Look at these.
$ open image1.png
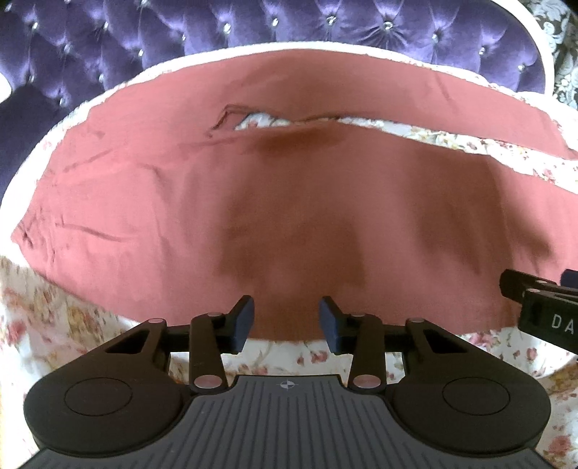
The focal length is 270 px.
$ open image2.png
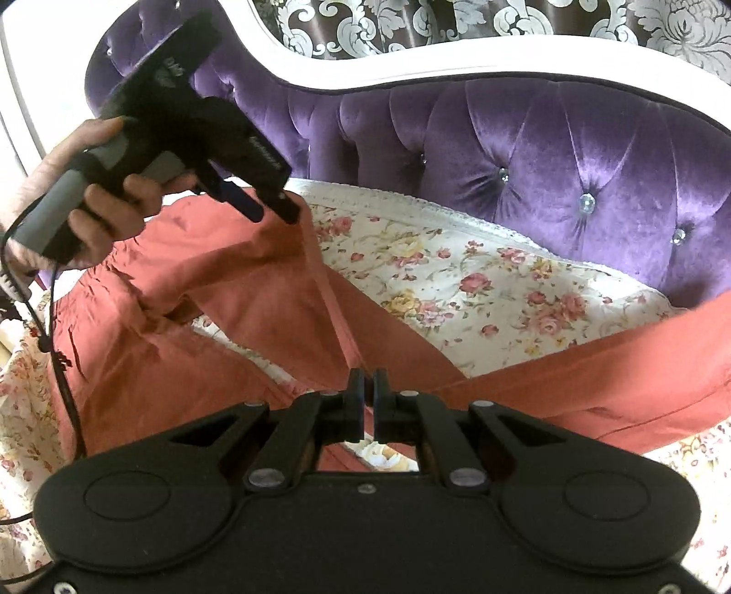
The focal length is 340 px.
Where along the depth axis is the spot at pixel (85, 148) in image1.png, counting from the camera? approximately 29.1 cm
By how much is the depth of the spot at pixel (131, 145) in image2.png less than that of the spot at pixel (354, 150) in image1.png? 11.0 cm
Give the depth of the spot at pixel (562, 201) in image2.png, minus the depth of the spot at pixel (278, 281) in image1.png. 6.4 cm
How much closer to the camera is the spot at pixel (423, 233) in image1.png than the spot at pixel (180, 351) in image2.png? 4.5 cm
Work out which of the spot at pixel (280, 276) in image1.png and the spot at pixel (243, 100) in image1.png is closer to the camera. the spot at pixel (280, 276) in image1.png
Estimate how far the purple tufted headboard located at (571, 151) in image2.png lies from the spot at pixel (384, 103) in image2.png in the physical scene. approximately 22.1 cm
